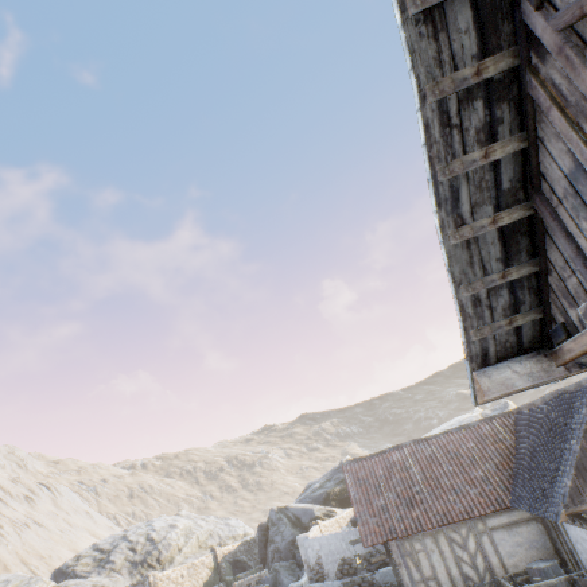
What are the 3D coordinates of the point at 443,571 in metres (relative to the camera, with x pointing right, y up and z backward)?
(5.22, -9.90, -15.31)

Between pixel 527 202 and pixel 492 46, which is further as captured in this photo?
pixel 527 202

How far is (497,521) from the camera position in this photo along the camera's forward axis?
15.6 m

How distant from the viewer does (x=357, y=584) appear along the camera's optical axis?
20.6m

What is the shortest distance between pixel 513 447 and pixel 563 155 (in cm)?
1792

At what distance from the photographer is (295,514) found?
3224 cm

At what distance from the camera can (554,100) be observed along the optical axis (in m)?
2.72

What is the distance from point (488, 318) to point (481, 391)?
0.64m

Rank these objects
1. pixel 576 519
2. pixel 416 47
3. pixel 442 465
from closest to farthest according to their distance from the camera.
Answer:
pixel 416 47 < pixel 576 519 < pixel 442 465

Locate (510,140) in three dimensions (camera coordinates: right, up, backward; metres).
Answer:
(1.38, 0.97, -3.04)

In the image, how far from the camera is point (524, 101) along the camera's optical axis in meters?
2.95

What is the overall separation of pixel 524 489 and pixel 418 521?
3816 millimetres

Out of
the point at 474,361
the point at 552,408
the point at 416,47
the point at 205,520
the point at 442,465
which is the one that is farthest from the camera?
the point at 205,520

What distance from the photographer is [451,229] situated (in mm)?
3280

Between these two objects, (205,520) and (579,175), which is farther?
(205,520)

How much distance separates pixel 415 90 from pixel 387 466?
18.5m

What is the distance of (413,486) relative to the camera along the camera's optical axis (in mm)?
17550

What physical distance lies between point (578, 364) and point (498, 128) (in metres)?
2.03

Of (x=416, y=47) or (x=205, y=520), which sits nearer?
(x=416, y=47)

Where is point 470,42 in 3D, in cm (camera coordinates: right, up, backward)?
(102, 147, -278)

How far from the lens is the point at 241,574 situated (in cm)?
3073

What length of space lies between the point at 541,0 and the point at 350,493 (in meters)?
18.6

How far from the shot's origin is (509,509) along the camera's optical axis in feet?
51.5
